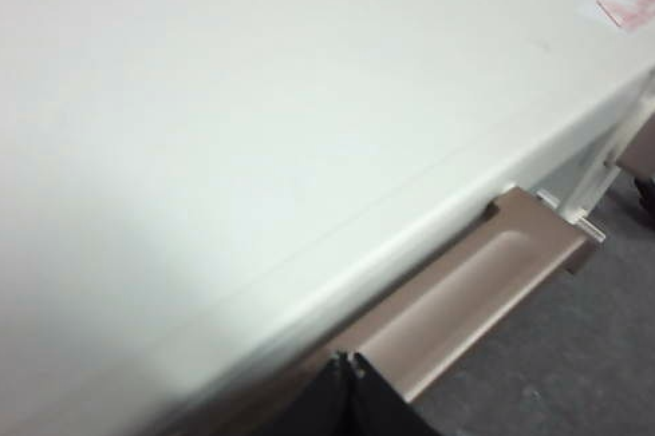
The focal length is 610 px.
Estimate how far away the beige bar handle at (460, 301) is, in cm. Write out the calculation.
True span ≈ 2.3 cm
Edges: (430, 266), (486, 332)
Apparent span = sqrt((486 - 430)^2 + (332 - 266)^2) = 87 px
Depth = focal length * true span / apparent span = 610 * 2.3 / 87 = 16.1 cm
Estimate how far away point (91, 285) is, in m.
0.131
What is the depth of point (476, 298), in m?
0.156
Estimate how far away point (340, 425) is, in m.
0.106
